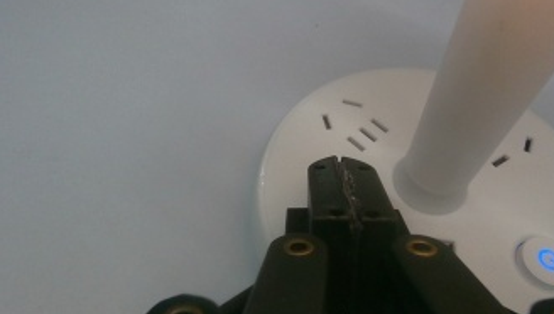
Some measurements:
How much more distant from the viewpoint is pixel x=218, y=147 than pixel x=63, y=270? Report lengths in metres.
=> approximately 0.031 meters
How much more distant from the viewpoint is pixel x=330, y=70 than pixel x=394, y=73? Report lengths in metres.
=> approximately 0.047 meters
How much more distant from the viewpoint is pixel x=363, y=107 than pixel x=519, y=70? Report lengths in metres.
=> approximately 0.073 meters
How far are pixel x=363, y=107 and pixel x=342, y=46 from each other? Report lengths in metres.
=> approximately 0.081 meters
How far does the camera sit from pixel x=342, y=46? Report lengths in metres.
=> approximately 0.208 meters
what's the real distance pixel x=519, y=70 to pixel x=394, y=73
Report lengths in metres.
=> approximately 0.085 meters
Measure how far pixel x=218, y=147 and pixel x=63, y=270 are from each other. Report lengths in metres.
=> approximately 0.076 meters
